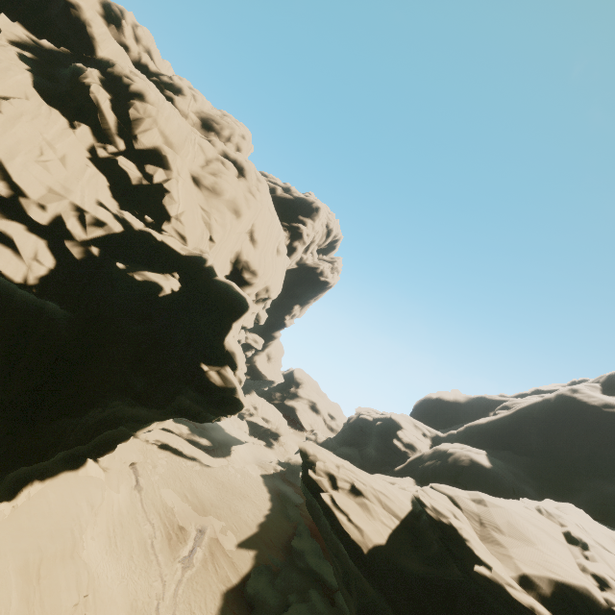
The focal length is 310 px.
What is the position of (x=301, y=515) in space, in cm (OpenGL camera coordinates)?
(-83, -2780, -4109)

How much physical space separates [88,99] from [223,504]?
136ft

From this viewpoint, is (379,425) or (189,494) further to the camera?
(379,425)

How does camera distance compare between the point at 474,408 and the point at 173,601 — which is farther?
the point at 474,408

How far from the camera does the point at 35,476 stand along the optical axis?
23.1 metres

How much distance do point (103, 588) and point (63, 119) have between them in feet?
105

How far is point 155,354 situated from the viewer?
552 inches

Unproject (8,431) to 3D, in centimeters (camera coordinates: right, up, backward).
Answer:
(-1176, -489, -1208)

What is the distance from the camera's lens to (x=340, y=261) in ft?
210

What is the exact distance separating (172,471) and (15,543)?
20.7 meters

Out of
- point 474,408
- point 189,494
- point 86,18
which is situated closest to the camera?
point 86,18

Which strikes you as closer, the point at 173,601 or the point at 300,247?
the point at 173,601

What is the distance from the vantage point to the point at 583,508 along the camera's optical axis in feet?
110

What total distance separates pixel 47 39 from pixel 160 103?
12.0 metres

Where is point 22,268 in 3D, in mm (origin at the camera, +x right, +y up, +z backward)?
(-10771, 1471, -11625)

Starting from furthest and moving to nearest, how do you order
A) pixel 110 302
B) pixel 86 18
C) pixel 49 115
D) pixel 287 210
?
pixel 287 210
pixel 86 18
pixel 49 115
pixel 110 302

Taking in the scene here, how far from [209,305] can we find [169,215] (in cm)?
659

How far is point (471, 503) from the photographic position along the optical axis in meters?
17.8

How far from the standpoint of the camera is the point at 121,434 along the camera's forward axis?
93.1 feet

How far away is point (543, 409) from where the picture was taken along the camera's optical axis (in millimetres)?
46312

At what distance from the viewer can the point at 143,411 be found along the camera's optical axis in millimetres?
17688

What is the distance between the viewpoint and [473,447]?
4509 cm

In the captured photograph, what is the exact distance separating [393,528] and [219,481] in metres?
30.8
